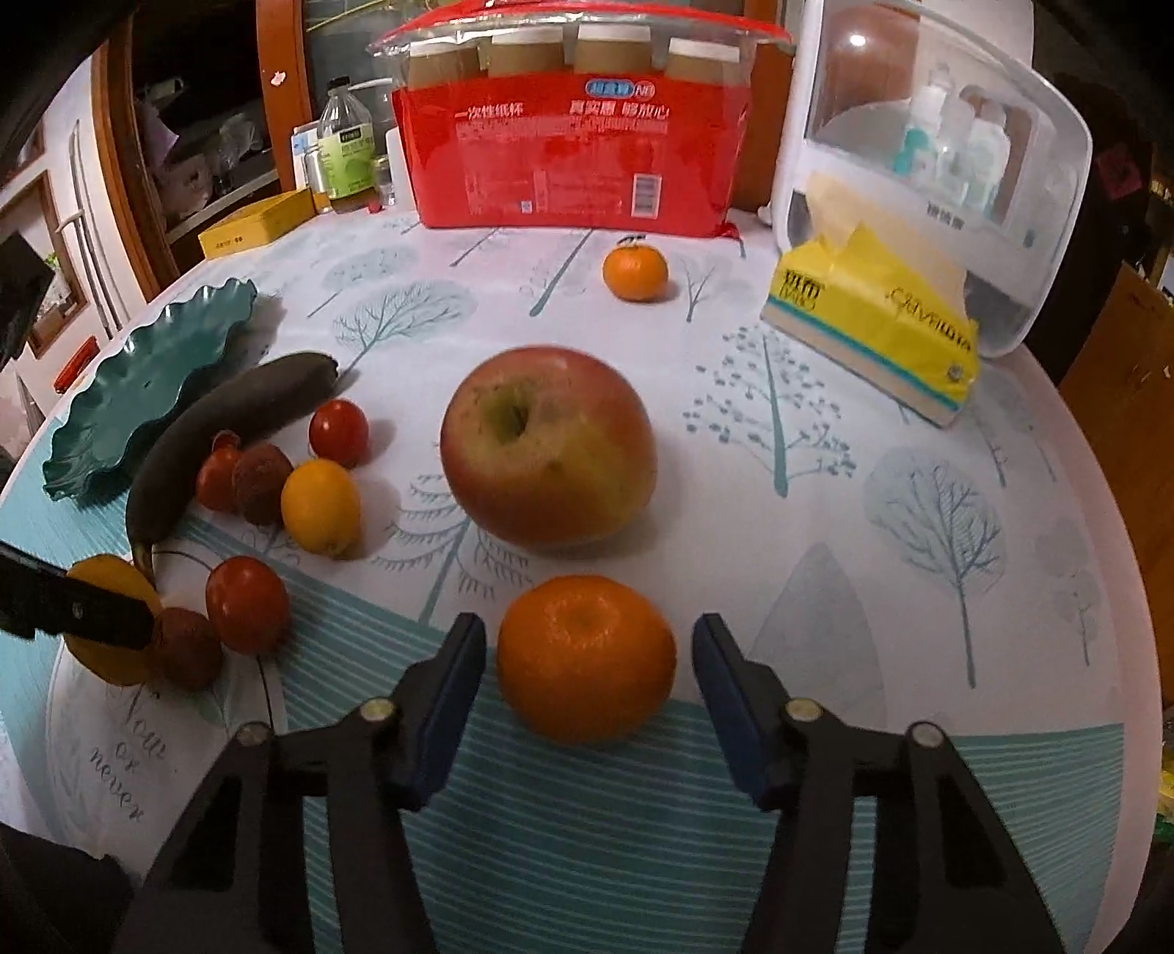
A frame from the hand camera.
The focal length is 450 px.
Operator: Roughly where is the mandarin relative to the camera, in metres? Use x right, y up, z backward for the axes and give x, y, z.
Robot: -0.001, -0.035, -0.097
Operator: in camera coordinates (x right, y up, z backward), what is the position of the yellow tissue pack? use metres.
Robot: 0.158, 0.100, -0.196
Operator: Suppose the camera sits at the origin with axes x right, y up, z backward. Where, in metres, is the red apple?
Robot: -0.010, 0.014, -0.114
